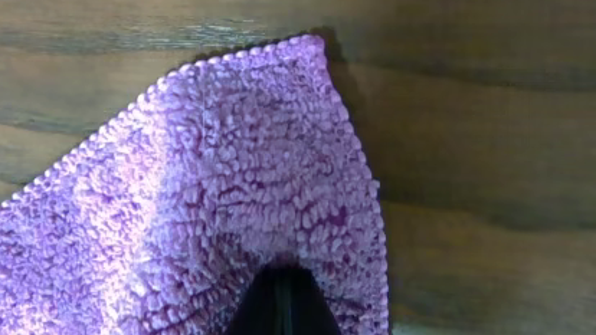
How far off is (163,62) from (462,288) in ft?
0.24

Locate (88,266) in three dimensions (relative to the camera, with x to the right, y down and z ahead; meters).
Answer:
(-0.047, 0.022, 0.105)

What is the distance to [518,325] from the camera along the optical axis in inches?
3.63

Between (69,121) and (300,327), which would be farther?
(69,121)

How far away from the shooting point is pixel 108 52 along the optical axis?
0.09 meters

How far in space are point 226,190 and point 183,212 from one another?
10mm

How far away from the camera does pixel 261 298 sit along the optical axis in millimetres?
79

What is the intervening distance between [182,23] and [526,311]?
86 mm

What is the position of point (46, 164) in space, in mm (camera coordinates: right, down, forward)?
(-57, -1, 103)

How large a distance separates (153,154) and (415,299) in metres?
0.06

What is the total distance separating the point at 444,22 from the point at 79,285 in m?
0.10

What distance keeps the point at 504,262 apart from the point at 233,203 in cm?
5.3

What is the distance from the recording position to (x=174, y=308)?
100 millimetres

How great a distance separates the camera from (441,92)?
0.09m

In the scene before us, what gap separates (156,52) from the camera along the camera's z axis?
0.09 meters

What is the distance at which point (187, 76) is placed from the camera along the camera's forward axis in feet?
0.30

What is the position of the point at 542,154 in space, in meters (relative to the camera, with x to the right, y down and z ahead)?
(0.043, -0.002, 0.084)

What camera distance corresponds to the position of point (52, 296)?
10.9 cm

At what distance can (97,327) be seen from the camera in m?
0.11

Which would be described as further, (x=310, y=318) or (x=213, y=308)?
(x=213, y=308)
